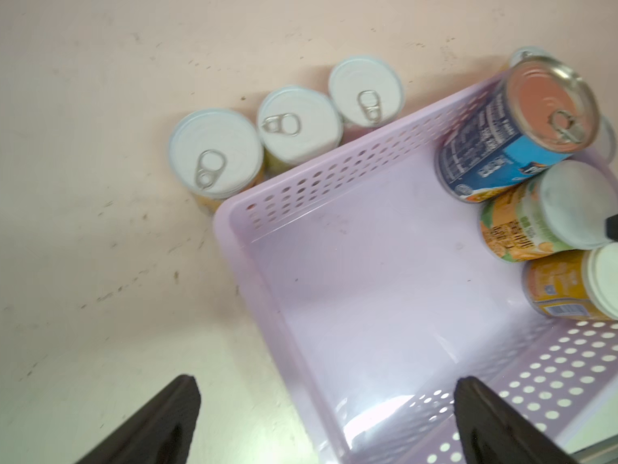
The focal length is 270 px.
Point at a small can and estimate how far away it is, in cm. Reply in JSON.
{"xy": [535, 122], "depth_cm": 21.6}
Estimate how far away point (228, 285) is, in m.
0.256
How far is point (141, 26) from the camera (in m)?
0.308
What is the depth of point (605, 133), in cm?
29.3
